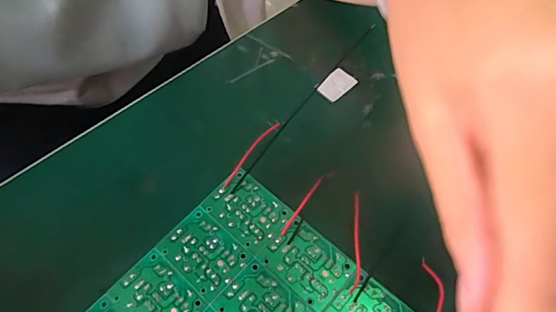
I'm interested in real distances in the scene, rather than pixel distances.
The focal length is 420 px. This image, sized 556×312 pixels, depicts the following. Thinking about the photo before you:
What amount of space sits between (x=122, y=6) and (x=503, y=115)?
247 millimetres

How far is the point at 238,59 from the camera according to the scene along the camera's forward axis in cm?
24.6

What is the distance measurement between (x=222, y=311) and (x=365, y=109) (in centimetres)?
12.6

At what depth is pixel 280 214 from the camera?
0.597ft

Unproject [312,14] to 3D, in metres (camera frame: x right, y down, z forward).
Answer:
(0.022, -0.088, 0.260)

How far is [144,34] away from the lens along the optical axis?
29.2 centimetres

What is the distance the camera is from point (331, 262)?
17.1cm

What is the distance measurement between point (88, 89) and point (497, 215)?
0.323 metres

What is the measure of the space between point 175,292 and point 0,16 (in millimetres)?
170

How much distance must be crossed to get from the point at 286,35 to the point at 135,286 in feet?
0.540

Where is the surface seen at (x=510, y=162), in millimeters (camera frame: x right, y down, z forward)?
(48, 1, 85)

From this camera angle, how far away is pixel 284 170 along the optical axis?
21.4 cm

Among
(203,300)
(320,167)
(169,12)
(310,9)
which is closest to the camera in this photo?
(203,300)

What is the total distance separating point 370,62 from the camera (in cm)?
23.6

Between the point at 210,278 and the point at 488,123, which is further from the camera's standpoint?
the point at 210,278

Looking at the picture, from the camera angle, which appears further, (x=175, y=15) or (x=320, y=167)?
(x=175, y=15)

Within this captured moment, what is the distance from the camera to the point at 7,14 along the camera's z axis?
217mm

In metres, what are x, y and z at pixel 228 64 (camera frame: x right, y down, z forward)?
(-0.029, -0.054, 0.245)

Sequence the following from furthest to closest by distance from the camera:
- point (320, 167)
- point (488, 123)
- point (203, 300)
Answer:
point (320, 167), point (203, 300), point (488, 123)

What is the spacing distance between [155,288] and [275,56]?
0.144 meters

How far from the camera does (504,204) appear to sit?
0.289 ft

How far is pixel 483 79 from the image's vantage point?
89mm

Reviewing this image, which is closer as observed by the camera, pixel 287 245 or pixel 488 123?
pixel 488 123
